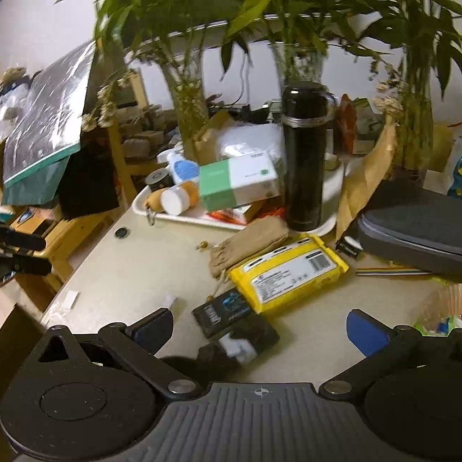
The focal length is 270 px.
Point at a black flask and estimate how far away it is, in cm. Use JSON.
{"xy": [309, 106], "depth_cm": 29.7}
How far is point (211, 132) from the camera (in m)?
0.556
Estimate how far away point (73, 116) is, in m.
0.516
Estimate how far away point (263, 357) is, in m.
0.311
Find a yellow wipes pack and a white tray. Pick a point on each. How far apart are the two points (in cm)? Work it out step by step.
Yellow wipes pack: at (281, 276), depth ≈ 34.4 cm
White tray: at (196, 215), depth ≈ 49.8 cm
Offset across the image ≈ 17.8 cm
Depth offset = 49.8 − 34.4 = 15.4 cm
Total distance = √(offset across the image² + depth offset²) = √(17.8² + 15.4²) = 23.5 cm
